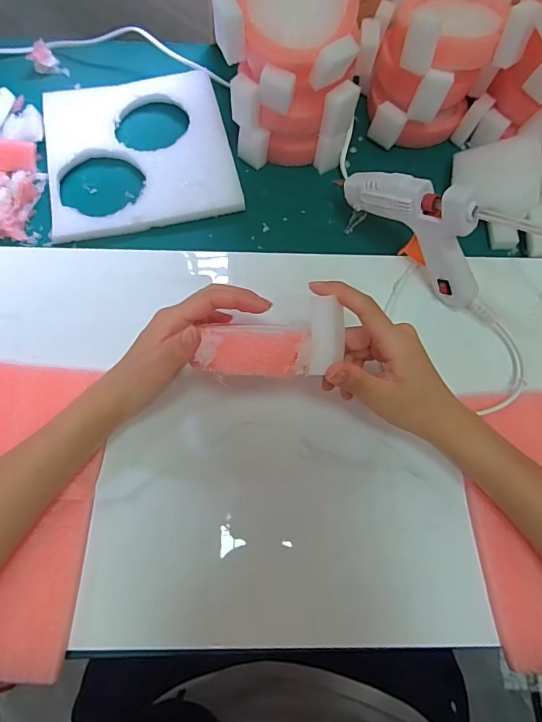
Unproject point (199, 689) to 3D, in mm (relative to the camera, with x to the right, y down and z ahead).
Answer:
(-65, 293, 444)

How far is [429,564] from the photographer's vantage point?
340mm

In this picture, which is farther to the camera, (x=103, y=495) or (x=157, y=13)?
(x=157, y=13)

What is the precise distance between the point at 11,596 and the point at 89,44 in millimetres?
528

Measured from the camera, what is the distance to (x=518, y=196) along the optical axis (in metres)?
0.40

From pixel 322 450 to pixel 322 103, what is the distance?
0.29 meters

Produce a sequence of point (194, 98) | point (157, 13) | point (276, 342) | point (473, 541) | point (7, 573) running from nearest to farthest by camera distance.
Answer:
point (276, 342)
point (7, 573)
point (473, 541)
point (194, 98)
point (157, 13)

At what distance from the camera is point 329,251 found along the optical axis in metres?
0.42

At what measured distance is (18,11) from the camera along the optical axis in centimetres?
57.9

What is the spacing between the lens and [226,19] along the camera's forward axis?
30.9 cm

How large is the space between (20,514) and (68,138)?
1.126ft

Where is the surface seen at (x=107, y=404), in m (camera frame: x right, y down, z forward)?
(-0.107, 0.027, 0.300)

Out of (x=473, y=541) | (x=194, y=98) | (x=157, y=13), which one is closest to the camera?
(x=473, y=541)

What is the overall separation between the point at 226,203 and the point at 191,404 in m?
0.20

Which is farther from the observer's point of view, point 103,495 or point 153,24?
point 153,24

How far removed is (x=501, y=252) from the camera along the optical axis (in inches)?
16.90

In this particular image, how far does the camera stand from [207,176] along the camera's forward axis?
41.6cm

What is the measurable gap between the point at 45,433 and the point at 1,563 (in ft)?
0.27

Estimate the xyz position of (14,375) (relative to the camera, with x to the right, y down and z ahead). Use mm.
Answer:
(-196, 9, 346)

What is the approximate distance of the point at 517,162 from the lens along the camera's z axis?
0.39 meters

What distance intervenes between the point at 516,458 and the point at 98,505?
285 millimetres

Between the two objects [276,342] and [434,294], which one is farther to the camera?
[434,294]

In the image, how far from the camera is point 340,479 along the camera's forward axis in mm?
350
